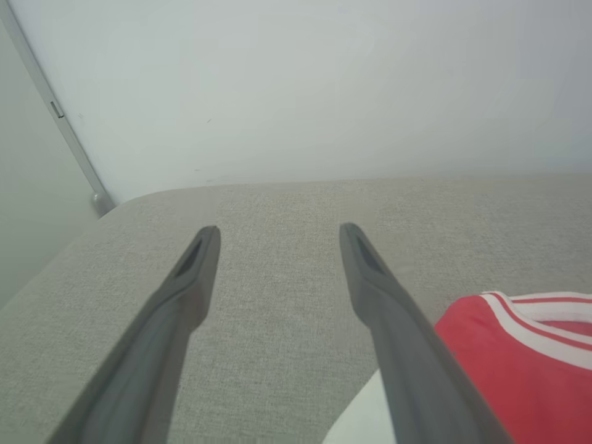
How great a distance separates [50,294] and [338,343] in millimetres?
303

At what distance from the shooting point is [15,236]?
57.8 cm

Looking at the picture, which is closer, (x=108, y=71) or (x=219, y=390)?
(x=219, y=390)

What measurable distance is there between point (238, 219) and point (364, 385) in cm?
23.4

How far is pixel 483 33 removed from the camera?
44.8 centimetres

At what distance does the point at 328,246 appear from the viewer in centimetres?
29.9

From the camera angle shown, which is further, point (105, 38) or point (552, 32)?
point (105, 38)

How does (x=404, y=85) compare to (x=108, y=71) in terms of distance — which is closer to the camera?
(x=404, y=85)

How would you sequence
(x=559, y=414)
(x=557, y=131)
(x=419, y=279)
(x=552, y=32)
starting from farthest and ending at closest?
(x=557, y=131), (x=552, y=32), (x=419, y=279), (x=559, y=414)

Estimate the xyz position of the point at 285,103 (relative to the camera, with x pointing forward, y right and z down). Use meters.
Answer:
(0.566, -0.020, -0.225)

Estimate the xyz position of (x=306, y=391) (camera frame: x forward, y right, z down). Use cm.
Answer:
(19.3, 0.7, 10.7)

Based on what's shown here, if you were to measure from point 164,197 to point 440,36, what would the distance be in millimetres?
502

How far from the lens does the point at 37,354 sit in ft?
0.811

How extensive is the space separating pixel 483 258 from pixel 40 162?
31.84 inches

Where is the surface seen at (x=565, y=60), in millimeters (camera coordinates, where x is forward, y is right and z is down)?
(449, 428, -256)

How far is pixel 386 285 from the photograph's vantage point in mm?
77

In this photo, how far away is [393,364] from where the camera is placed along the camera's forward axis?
0.064m

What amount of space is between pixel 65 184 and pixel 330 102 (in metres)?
0.625

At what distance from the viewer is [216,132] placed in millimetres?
628

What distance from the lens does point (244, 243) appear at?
0.322 metres

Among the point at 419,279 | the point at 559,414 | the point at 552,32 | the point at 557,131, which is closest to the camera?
the point at 559,414

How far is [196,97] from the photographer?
589 millimetres

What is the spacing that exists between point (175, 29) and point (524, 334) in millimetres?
644
